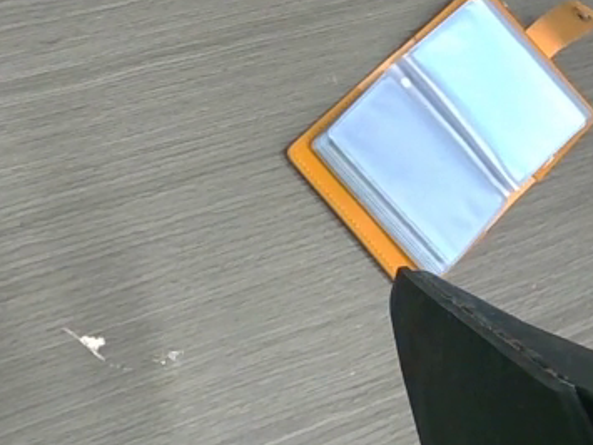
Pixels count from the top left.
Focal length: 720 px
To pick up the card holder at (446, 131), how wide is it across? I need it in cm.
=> approx. 10.1cm
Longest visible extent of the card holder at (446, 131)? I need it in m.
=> approx. 0.178m
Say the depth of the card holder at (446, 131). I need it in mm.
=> approx. 381mm
